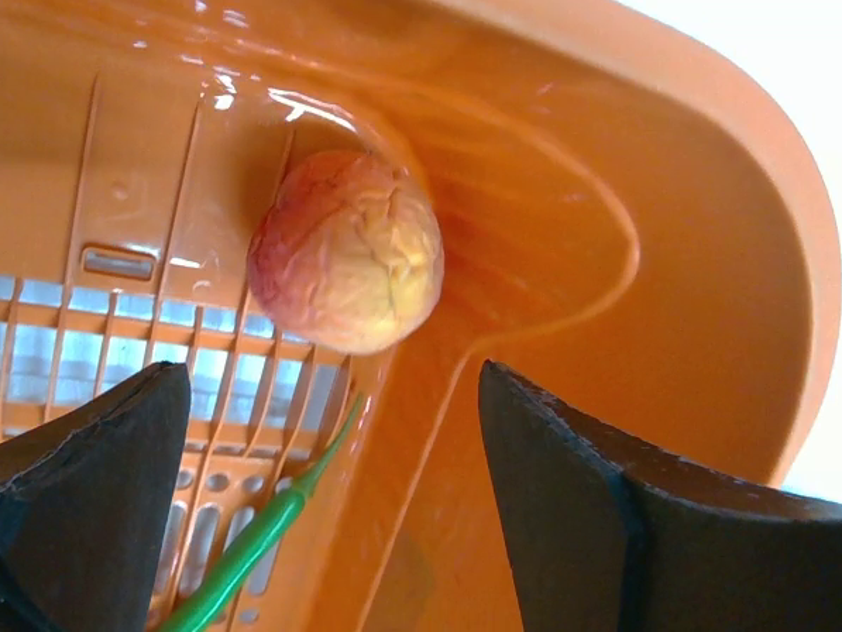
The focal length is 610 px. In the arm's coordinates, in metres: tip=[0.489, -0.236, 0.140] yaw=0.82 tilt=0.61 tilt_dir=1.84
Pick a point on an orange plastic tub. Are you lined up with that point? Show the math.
Orange plastic tub: pixel (720, 138)
Going straight down, the gripper lands at: (282, 315)
Error right in the image ≈ 0.057 m
Error up in the image ≈ 0.061 m
Image right, in the arm's axes = (cos(yaw), sin(yaw)) = (cos(0.82), sin(0.82)) = (0.682, 0.731)
Image up, in the arm's axes = (-sin(yaw), cos(yaw)) = (-0.731, 0.682)
Move = error right * image right + error up * image up = 0.057 * (0.682, 0.731) + 0.061 * (-0.731, 0.682) = (-0.006, 0.083) m
Target = tip + move = (0.489, -0.236) + (-0.006, 0.083) = (0.483, -0.153) m
Distance to move = sqrt((-0.006)^2 + 0.083^2) = 0.083 m
Lined up (within 0.02 m)? 0.083 >= 0.02, so no
